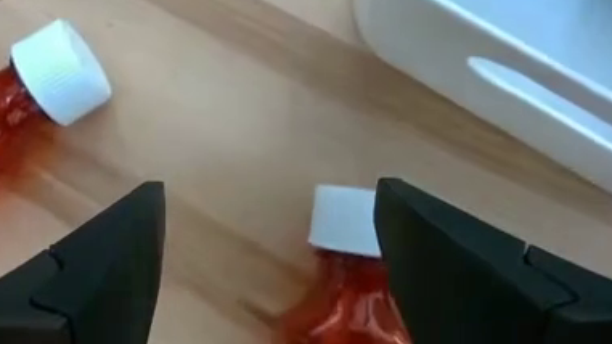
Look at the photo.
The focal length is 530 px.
- Looking at the picture, what's the actual width of the white cap @ (58, 66), in cm?
- 2.3 centimeters
